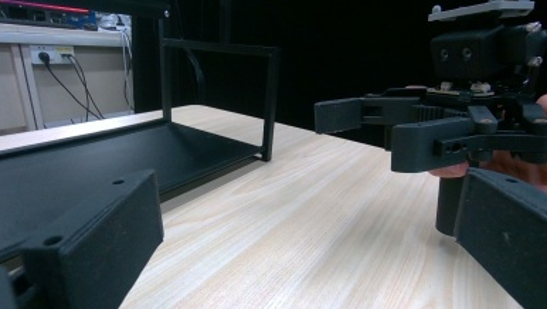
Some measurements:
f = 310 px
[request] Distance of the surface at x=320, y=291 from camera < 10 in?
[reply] Yes.
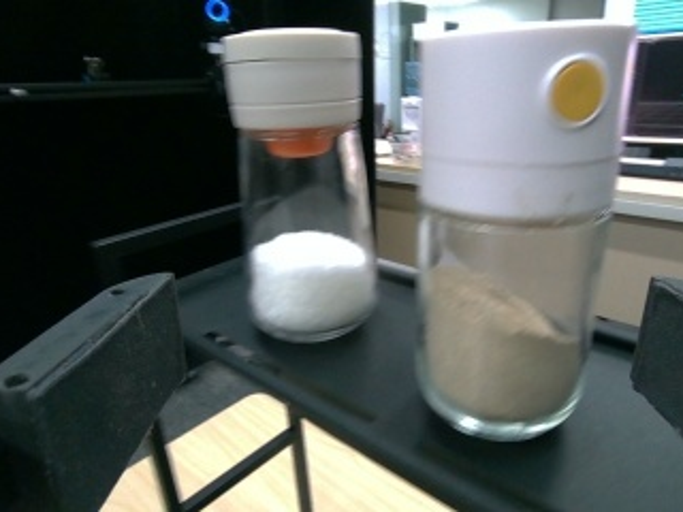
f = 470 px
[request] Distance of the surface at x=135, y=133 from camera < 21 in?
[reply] No.
